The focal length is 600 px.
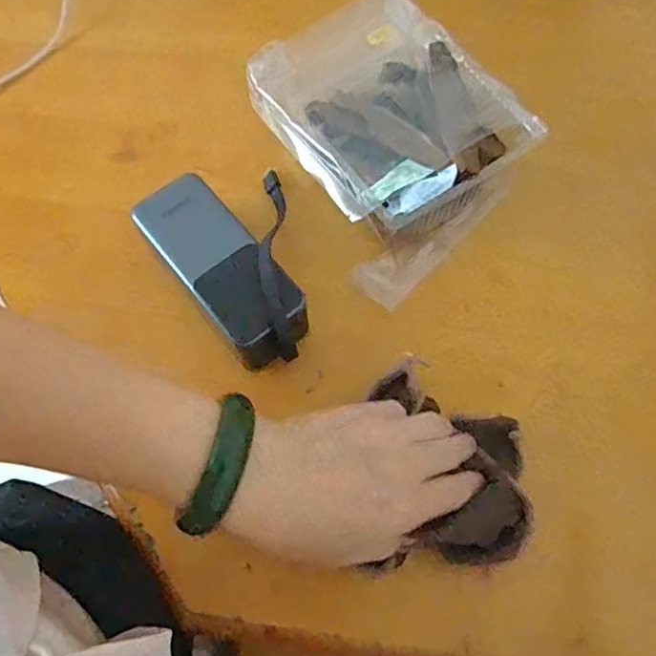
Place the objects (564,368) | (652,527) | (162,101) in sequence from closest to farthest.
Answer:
(652,527), (564,368), (162,101)

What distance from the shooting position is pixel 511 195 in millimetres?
445

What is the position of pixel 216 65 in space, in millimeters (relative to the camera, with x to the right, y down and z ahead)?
(-98, -228, 520)

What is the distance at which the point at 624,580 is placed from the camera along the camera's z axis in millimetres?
360

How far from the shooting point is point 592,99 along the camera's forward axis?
490 millimetres

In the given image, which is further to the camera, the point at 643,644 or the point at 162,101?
the point at 162,101

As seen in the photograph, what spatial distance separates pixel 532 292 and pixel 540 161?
0.108m

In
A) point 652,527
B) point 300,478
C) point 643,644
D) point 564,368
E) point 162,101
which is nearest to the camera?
point 300,478

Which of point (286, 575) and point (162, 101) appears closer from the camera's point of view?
point (286, 575)

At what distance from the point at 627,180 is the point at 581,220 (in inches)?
2.21

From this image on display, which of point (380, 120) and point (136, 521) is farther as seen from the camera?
point (380, 120)

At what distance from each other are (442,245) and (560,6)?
0.270 meters

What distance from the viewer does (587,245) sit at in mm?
432

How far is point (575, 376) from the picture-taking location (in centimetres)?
40.9

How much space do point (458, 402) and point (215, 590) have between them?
7.61 inches

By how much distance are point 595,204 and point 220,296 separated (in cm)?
28.3

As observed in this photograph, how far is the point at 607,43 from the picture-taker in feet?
1.684

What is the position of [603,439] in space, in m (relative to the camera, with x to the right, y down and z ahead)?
(0.181, 0.074, 0.398)

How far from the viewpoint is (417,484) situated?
12.13 inches

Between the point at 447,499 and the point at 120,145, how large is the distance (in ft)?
1.210

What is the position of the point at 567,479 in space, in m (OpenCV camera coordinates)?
(0.156, 0.099, 0.393)

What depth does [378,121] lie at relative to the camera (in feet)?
1.336

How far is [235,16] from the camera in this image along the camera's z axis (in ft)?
1.778
